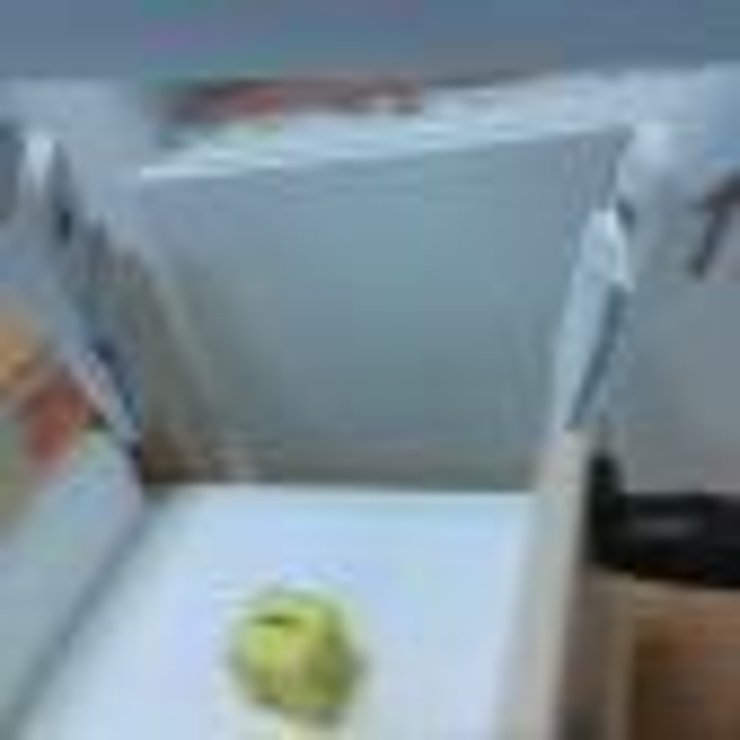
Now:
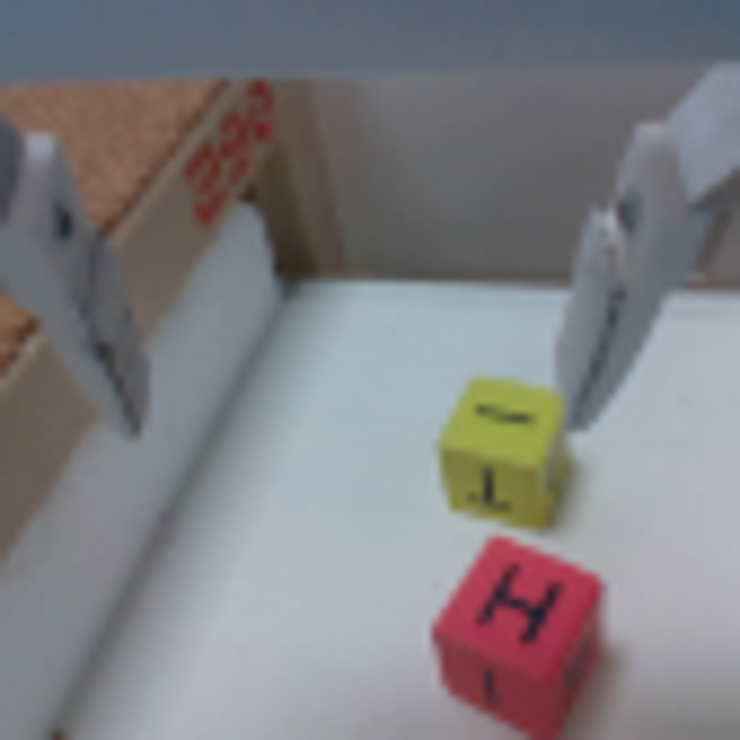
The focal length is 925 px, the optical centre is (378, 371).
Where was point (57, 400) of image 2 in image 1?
out of view
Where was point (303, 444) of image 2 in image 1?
[136, 647]
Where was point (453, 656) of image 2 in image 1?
out of view
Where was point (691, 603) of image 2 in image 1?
out of view
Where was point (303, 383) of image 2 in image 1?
[149, 586]
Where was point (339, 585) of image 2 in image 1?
out of view
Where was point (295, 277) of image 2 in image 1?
[164, 483]
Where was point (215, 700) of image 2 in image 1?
out of view
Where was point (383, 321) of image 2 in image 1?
[229, 524]
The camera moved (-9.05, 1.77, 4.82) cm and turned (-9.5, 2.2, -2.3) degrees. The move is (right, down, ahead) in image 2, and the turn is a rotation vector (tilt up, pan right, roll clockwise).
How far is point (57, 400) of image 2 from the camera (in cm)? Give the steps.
Same point in image 1: out of view, so can't triangulate
Depth: about 25.8 cm
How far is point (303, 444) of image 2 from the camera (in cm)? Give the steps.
Same point in image 1: (136, 647)
Lens distortion: small
Corrected for the turn = (136, 647) rotated by (9.5, -2.2, 2.3) degrees = (99, 478)
Parallax in x = 99 - 303 = -204 px
Pixels from centre = 99 - 378 = -279 px
Depth = (focal length * move right - pixels from centre * move ahead) / parallax = (925 * (-9.05) - (-279) * 4.82) / (-204) = (-8371.25 - (-1344.78)) / (-204) = -7026.47 / (-204) = 34.4 cm
